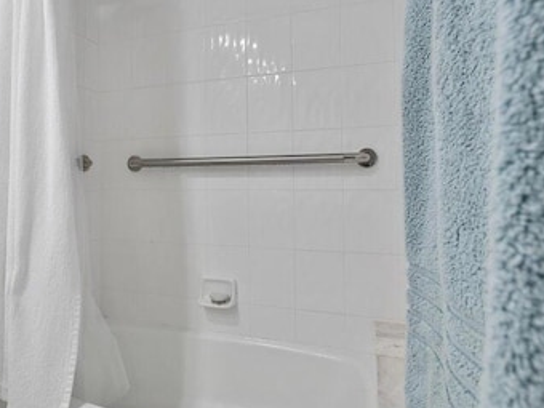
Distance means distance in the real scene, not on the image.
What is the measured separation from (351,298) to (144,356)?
0.85m

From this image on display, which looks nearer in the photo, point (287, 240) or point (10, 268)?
point (10, 268)

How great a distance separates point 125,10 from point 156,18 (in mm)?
161

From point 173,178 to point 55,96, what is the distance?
68 cm

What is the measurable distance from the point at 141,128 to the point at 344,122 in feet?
2.77

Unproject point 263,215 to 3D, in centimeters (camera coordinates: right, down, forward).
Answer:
(-4, 4, 150)

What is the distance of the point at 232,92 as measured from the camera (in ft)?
4.87

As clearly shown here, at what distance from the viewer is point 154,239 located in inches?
63.1

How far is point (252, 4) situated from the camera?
4.75ft

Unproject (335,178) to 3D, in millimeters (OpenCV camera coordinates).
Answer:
(220, -101, 1435)

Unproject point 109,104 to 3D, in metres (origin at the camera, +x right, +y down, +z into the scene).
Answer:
(-0.73, -0.45, 1.61)

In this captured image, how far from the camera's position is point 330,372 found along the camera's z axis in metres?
1.40

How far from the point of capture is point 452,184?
291 mm

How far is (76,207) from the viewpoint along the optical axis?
1.05 m

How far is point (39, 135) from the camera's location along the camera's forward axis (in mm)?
957

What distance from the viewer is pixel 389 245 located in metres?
1.40

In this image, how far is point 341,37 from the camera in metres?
1.39

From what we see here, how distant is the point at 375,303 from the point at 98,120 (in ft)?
4.46

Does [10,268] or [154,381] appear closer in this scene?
[10,268]

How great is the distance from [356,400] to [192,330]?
66 cm

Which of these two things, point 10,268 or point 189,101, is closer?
point 10,268
